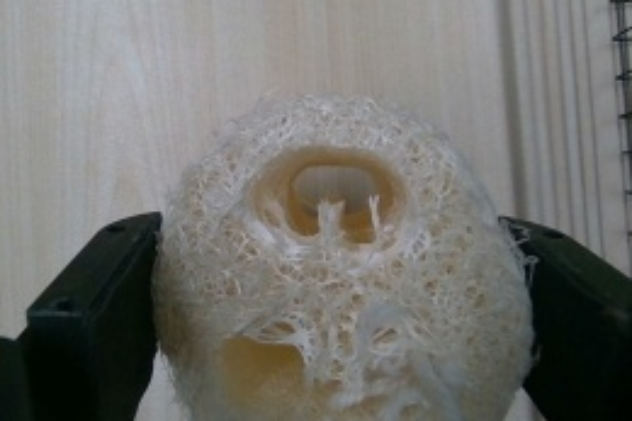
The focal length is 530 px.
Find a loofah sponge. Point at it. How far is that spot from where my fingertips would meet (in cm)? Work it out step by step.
Where the fingertips would meet: at (315, 249), depth ≈ 11.2 cm
Loofah sponge: at (343, 315), depth ≈ 7.8 cm
Forward = object depth - fingertip depth = 7.8 - 11.2 = -3.4 cm
Right of the fingertips ≈ 0.2 cm
Down from the fingertips ≈ 0.7 cm
Straight-line distance = sqrt(forward^2 + right^2 + down^2) = sqrt((-3.4)^2 + 0.2^2 + 0.7^2) = 3.5 cm
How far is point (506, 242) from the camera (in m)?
0.08
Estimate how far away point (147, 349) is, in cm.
8.7
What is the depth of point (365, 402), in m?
0.08
